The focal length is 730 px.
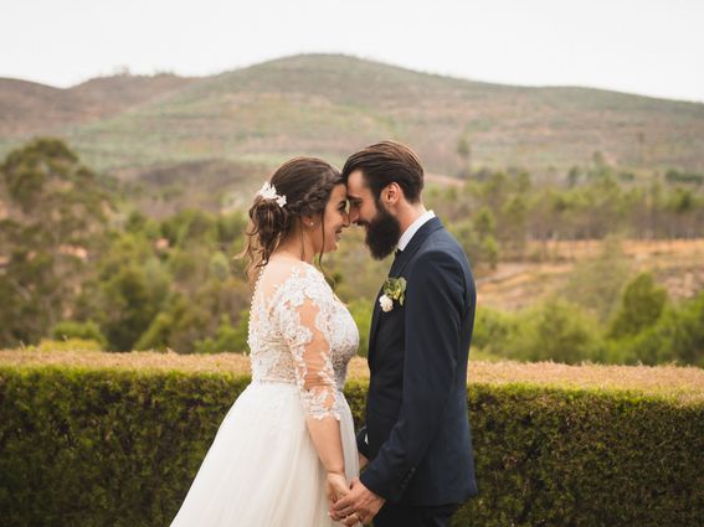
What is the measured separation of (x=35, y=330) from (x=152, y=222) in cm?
1877

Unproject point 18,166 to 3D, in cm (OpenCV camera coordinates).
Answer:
(-1588, -460, 3470)

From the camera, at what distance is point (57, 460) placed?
15.3 feet

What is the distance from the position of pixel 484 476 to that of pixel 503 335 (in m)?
18.9

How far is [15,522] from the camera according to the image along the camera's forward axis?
4.78 m

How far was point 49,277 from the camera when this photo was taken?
3429cm

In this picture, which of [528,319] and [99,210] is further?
[99,210]

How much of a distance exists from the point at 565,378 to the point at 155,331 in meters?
26.1

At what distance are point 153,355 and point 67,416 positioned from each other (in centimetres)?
76

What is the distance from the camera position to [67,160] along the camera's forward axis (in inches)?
1422

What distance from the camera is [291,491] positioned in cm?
300

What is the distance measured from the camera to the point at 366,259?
111 ft

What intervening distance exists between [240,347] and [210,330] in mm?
6026

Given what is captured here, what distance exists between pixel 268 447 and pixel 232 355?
2.34 metres

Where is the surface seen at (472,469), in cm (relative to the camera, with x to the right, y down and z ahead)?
(50, 85, 299)

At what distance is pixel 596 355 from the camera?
19692mm

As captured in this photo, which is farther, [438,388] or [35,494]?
[35,494]

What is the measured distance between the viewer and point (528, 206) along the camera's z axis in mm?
54772

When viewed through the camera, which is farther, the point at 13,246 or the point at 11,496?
the point at 13,246

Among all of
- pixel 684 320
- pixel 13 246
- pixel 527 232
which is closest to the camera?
pixel 684 320

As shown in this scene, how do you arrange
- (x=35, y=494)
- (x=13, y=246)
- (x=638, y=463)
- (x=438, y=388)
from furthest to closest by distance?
(x=13, y=246) > (x=35, y=494) > (x=638, y=463) > (x=438, y=388)

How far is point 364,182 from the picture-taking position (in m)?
3.03

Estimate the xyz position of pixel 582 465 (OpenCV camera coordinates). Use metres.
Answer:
(1.30, 1.14, 4.05)
